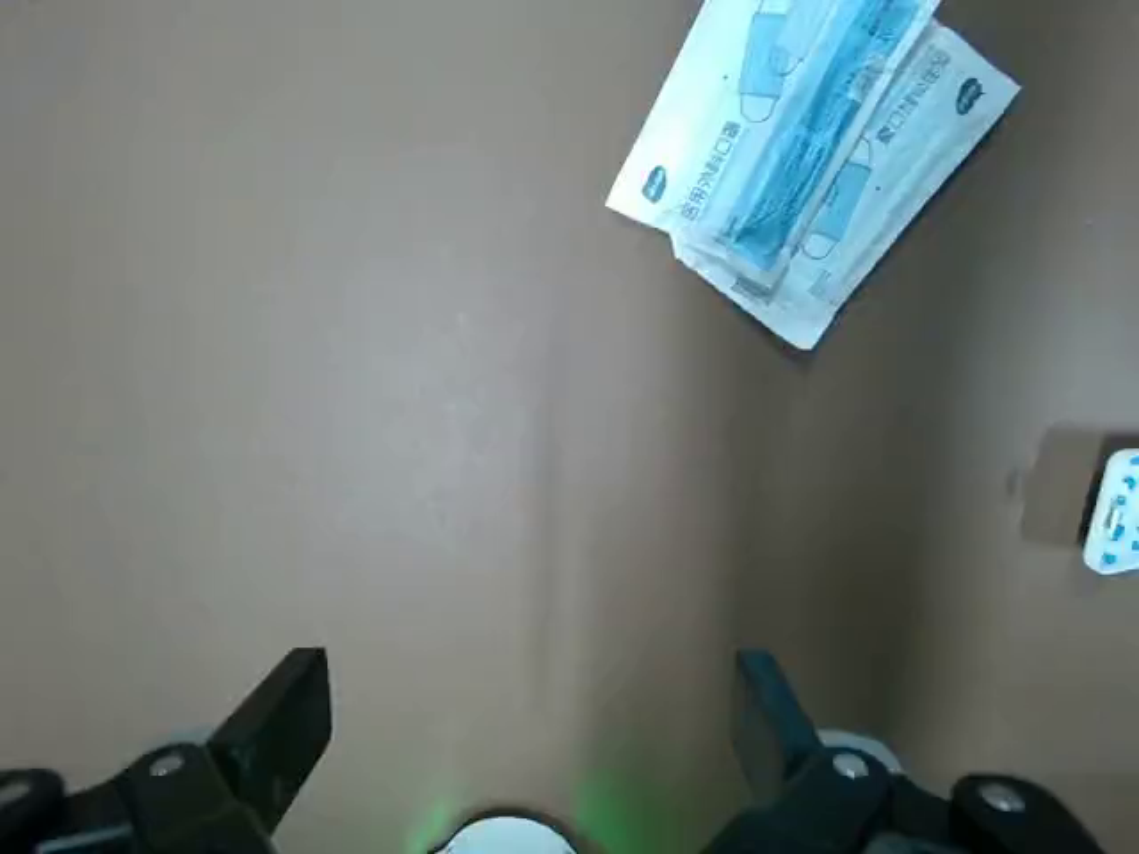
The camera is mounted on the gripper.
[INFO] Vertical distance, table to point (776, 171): 0.8 inches
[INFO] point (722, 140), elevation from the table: 0.6 inches
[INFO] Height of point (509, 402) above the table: 0.0 inches
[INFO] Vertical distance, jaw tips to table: 17.3 inches
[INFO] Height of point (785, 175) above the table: 0.9 inches
